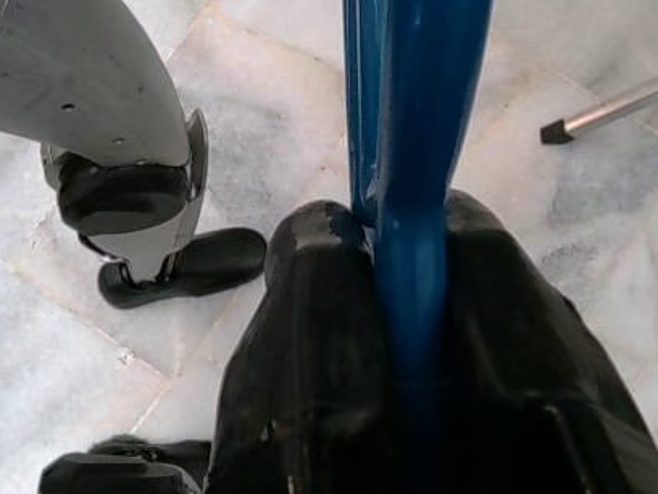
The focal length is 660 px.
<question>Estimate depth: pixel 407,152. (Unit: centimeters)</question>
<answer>Somewhere near 6.2cm.</answer>
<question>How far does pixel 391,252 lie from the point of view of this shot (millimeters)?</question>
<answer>It's about 67mm away.</answer>
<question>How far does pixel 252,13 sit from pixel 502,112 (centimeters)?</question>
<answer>The distance is about 34.5cm.</answer>
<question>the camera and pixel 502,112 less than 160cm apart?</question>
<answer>Yes</answer>
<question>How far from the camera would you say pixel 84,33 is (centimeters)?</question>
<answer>Depth: 27.0cm.</answer>
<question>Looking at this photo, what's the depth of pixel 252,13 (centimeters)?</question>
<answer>It's about 84.9cm away.</answer>
